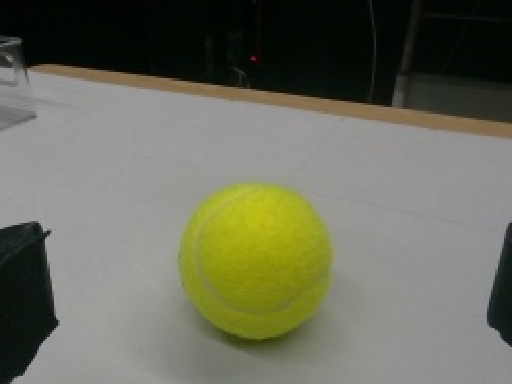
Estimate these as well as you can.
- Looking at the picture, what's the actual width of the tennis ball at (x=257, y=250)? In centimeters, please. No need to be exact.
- 6 cm.
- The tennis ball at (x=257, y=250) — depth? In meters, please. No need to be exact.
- 0.16 m.
